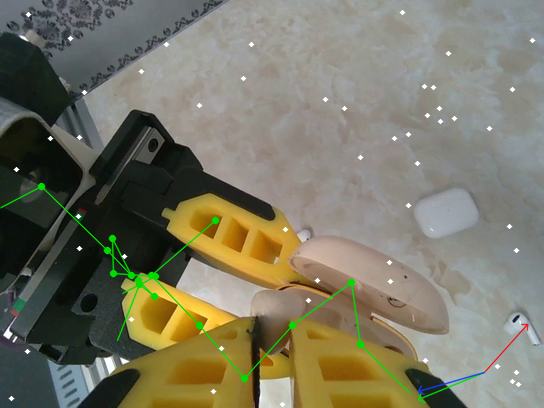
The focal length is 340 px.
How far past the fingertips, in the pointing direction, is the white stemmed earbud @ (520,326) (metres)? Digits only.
0.160
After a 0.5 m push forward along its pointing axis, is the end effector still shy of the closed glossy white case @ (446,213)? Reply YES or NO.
NO
